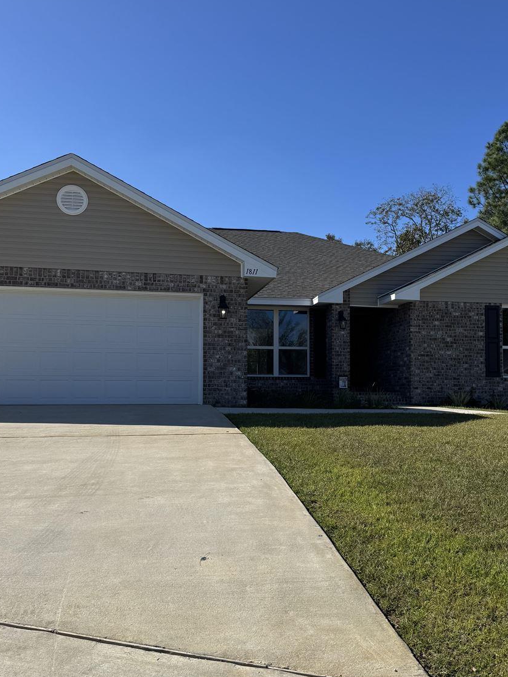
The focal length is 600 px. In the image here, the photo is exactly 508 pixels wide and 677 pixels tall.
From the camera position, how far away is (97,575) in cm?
357

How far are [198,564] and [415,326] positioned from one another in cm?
1307

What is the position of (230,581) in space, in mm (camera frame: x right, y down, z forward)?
(-136, 1421, 3492)

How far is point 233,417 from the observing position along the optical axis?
10.7m

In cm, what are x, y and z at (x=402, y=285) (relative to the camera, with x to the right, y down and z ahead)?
(416, -148, 1687)

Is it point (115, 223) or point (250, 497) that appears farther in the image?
point (115, 223)

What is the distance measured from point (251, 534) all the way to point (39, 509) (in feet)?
5.96

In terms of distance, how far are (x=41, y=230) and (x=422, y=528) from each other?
1094 centimetres

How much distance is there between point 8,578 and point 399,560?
2349 mm

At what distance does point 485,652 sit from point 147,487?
3.54m

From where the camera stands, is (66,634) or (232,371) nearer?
(66,634)

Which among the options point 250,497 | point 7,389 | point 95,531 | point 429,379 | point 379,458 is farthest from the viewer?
point 429,379

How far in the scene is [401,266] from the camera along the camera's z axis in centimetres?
1694

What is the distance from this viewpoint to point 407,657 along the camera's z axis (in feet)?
8.76

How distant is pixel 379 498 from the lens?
199 inches

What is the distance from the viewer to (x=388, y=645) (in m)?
2.78

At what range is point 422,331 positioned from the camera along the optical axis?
52.2 feet

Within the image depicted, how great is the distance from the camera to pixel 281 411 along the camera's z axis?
1213cm

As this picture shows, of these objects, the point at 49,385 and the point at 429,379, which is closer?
the point at 49,385

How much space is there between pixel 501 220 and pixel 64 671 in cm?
3549

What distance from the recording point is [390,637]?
2849mm

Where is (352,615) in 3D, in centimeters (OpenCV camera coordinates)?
(51, 143, 308)

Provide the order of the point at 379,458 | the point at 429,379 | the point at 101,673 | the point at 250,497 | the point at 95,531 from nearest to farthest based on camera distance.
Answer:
the point at 101,673, the point at 95,531, the point at 250,497, the point at 379,458, the point at 429,379
